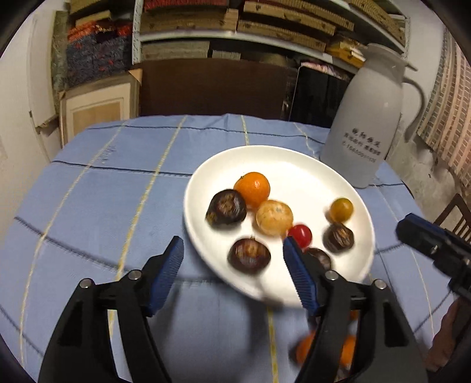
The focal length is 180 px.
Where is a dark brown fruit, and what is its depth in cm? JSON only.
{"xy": [249, 255], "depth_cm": 16.1}
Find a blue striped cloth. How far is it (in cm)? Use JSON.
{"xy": [211, 334], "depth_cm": 12.8}
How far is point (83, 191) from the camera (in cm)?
22.4
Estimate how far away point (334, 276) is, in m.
0.071
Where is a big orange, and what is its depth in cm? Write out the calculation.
Position in the image: (252, 185)
Opposite edges: (244, 175), (263, 200)
Size in the image = √((263 - 244)² + (200 - 175)²) = 31 px
True size ≈ 3.7 cm
Depth = focal length · true size / size in the image = 180 · 3.7 / 31 = 21.5 cm
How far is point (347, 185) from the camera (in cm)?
25.7
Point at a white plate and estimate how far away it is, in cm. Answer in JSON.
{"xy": [301, 181], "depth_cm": 28.9}
